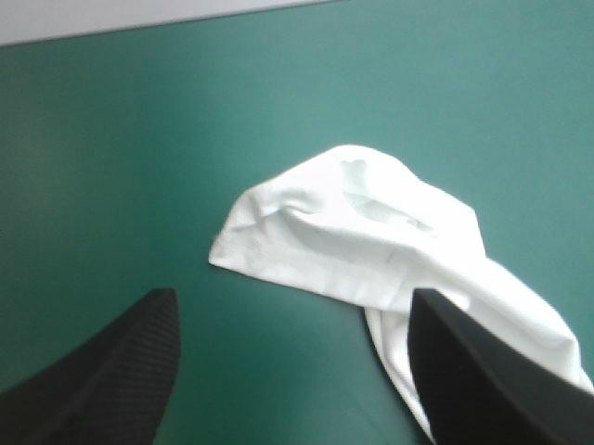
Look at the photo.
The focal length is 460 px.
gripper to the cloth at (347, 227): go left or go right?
The lateral correction needed for the cloth at (347, 227) is to the right.
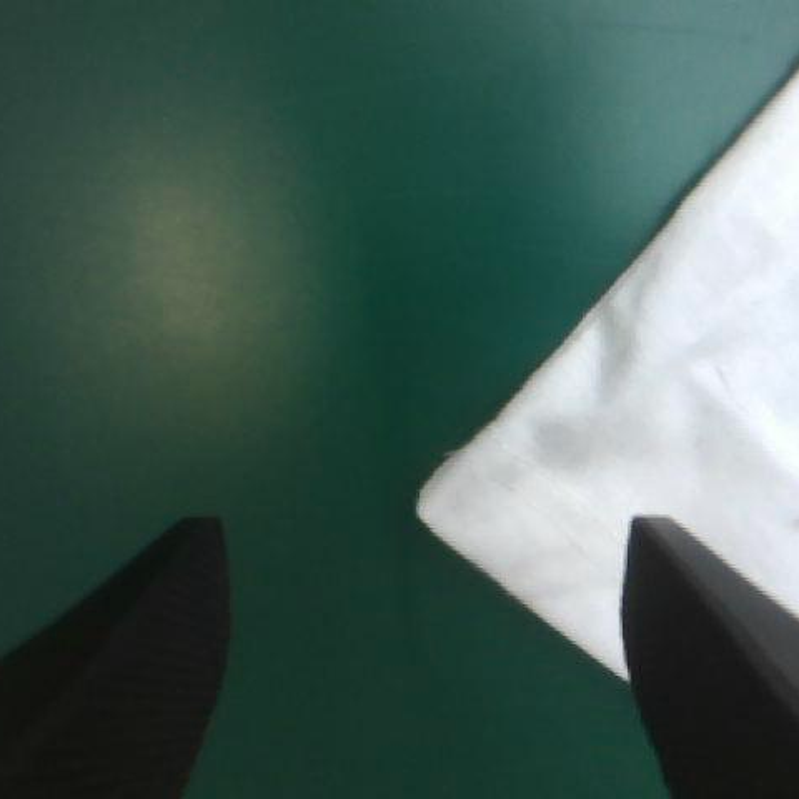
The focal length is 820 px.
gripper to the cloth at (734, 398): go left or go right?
The lateral correction needed for the cloth at (734, 398) is to the right.
